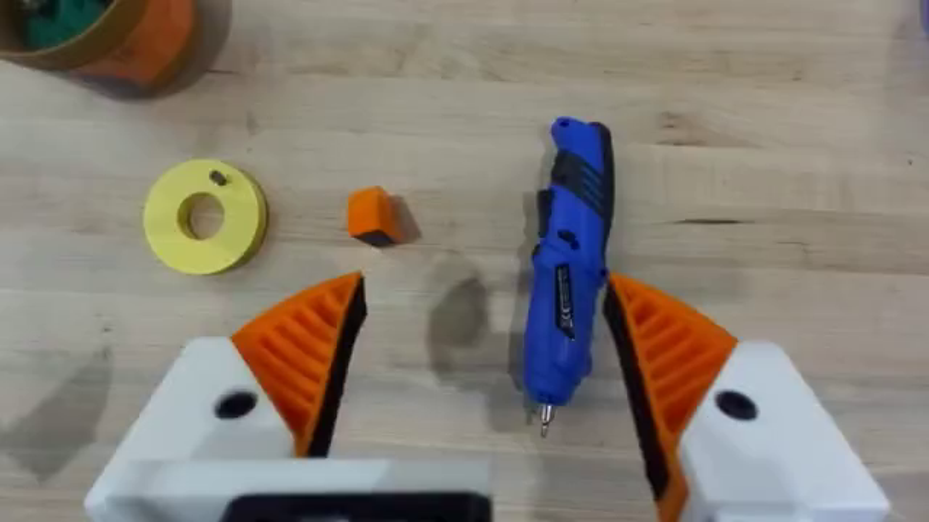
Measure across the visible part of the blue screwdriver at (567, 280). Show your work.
Physical size ≈ 20.7 cm
Edges: (556, 406), (583, 122)
Apparent size = √((583 − 556)² + (406 − 122)²) = 285 px
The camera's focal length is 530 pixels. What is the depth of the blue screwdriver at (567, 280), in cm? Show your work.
Distance from the camera = focal length × physical size / apparent size = 530 × 20.7 / 285 = 38.5 cm
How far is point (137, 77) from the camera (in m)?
0.40
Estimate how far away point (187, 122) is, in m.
0.43
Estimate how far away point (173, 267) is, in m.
0.41
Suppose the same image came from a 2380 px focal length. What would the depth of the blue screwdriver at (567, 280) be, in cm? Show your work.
Distance from the camera = focal length × physical size / apparent size = 2380 × 20.7 / 285 = 172.9 cm
